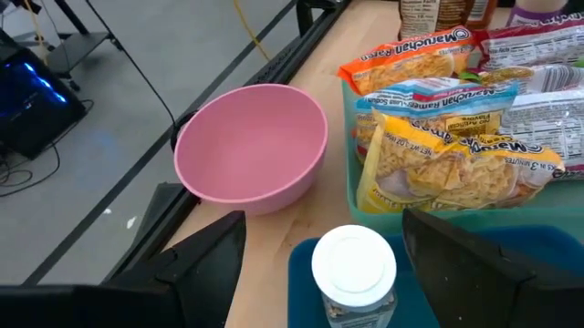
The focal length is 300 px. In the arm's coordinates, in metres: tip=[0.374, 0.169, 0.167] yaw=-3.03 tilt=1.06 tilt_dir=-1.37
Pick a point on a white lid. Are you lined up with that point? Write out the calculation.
White lid: pixel (355, 274)
Spot straight below the gripper: (332, 277)
Error right in the image ≈ 0.012 m
Error up in the image ≈ 0.001 m
Image right, in the arm's axes = (cos(yaw), sin(yaw)) = (cos(-3.03), sin(-3.03)) = (-0.994, -0.111)
Image up, in the arm's axes = (-sin(yaw), cos(yaw)) = (0.111, -0.994)
Move = error right × image right + error up × image up = 0.012 × (-0.994, -0.111) + 0.001 × (0.111, -0.994) = (-0.012, -0.002) m
Target = tip + move = (0.374, 0.169) + (-0.012, -0.002) = (0.362, 0.167) m
Distance to move = √((-0.012)² + (-0.002)²) = 0.012 m
Lined up (within 0.02 m)? 0.012 < 0.02, so yes
